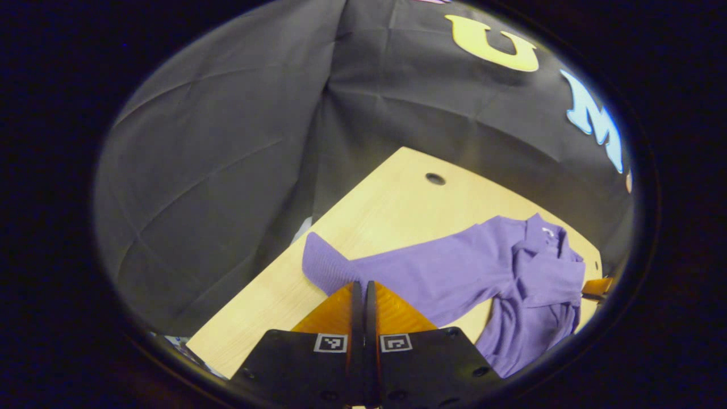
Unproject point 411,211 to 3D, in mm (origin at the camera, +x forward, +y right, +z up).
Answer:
(337, 92, -8)

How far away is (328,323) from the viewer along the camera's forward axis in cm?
7.6

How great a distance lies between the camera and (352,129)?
762mm

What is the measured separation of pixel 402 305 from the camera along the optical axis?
96mm

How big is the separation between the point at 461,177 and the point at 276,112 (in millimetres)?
726

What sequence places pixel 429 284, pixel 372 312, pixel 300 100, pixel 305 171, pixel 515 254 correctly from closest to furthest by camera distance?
pixel 372 312, pixel 429 284, pixel 515 254, pixel 300 100, pixel 305 171

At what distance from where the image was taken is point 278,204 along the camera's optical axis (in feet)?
2.718

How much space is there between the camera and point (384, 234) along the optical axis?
28.7 centimetres

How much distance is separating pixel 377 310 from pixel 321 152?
3.256 feet

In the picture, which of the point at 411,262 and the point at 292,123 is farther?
the point at 292,123

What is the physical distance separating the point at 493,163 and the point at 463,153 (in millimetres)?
114

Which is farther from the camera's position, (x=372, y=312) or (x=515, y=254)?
(x=515, y=254)

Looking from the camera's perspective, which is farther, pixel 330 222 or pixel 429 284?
pixel 330 222

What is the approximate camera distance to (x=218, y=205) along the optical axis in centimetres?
50.9

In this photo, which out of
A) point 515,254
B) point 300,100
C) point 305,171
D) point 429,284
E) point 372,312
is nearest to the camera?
point 372,312

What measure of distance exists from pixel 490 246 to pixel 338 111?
2.790 feet

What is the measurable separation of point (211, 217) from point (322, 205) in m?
0.767

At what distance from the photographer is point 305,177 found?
3.120 feet

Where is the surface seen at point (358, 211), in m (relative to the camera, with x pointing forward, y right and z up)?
(0.325, -0.008, -0.008)

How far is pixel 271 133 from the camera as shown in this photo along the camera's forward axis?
606 millimetres

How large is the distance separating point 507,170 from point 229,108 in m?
0.961

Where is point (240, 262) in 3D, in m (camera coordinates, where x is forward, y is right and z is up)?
(0.682, -0.581, -0.295)

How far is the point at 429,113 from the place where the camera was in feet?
1.778
